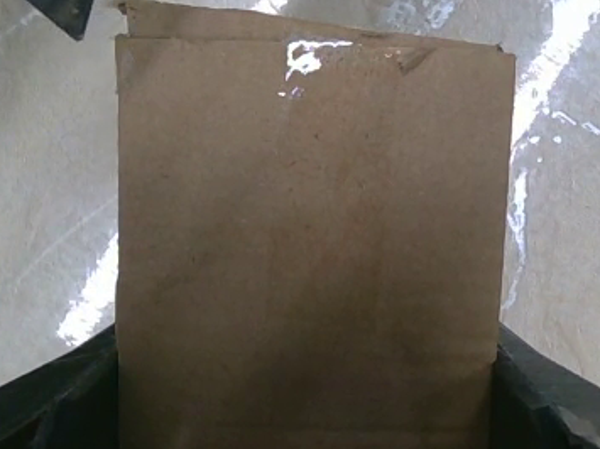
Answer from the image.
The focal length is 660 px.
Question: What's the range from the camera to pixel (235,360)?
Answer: 10.5cm

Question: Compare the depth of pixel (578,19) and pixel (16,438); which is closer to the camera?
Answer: pixel (16,438)

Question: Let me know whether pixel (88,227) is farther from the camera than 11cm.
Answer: yes

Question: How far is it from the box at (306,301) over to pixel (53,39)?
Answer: 14.6cm

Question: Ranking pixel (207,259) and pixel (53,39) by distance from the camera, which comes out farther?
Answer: pixel (53,39)

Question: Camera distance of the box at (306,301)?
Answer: 10.4cm

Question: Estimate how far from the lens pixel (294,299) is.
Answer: 10.4cm

